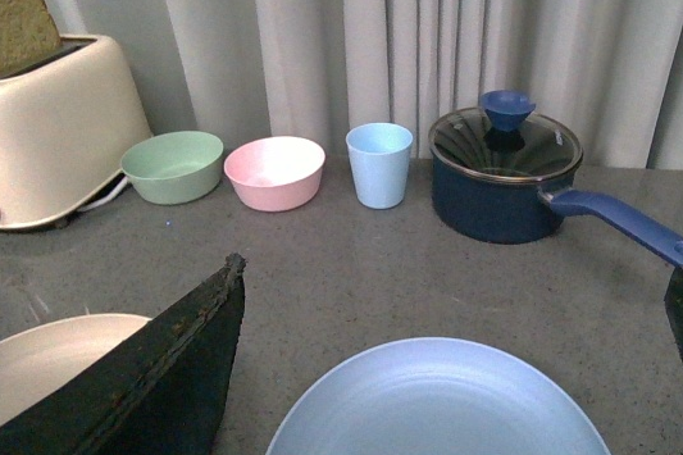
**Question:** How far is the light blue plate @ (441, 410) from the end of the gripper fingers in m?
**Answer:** 0.312

